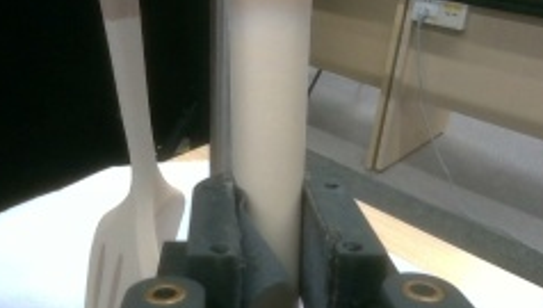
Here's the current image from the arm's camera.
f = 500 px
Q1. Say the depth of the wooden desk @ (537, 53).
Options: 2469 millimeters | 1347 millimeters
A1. 1347 millimeters

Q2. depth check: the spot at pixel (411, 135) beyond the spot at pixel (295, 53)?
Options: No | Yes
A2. Yes

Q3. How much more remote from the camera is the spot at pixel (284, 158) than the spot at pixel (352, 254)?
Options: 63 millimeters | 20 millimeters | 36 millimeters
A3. 20 millimeters

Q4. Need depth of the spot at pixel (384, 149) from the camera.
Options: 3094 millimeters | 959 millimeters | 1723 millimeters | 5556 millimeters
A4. 1723 millimeters

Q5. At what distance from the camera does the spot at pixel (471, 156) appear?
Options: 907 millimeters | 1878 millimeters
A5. 1878 millimeters

